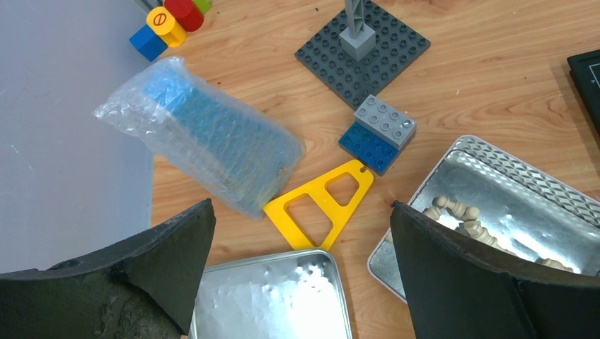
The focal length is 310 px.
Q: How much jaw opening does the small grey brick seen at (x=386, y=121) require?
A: 3.4 cm
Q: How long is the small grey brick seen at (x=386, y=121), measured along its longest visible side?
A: 6.7 cm
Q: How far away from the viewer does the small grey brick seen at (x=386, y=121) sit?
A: 33.3 cm
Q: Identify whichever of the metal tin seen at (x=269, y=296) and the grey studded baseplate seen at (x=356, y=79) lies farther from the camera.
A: the grey studded baseplate
